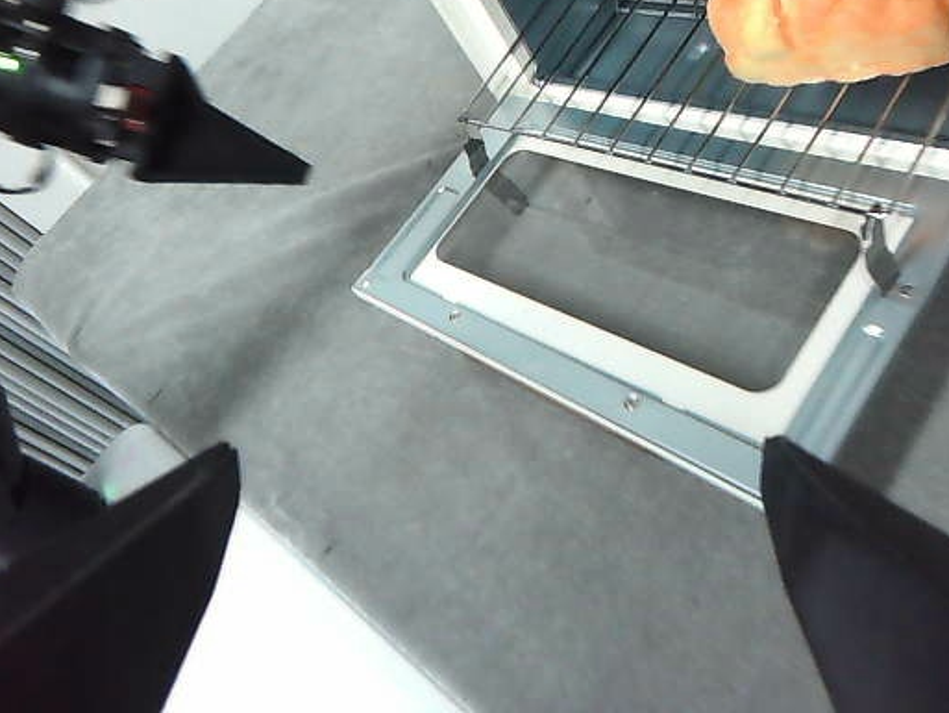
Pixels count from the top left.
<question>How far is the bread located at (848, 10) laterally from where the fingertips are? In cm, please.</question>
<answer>13.7 to the right</answer>
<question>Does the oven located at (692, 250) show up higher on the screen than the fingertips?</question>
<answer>yes</answer>
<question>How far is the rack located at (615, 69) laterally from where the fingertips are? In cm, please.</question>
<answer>7.1 to the right</answer>
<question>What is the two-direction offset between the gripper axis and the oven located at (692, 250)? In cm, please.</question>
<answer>10.5 to the right, 8.5 down</answer>
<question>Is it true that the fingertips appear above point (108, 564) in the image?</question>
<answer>yes</answer>
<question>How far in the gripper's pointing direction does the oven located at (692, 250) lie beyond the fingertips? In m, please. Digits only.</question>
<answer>0.323</answer>
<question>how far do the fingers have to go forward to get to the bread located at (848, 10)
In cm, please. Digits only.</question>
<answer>24.0</answer>
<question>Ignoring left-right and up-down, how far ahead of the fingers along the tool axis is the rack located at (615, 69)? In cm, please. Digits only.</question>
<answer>41.6</answer>
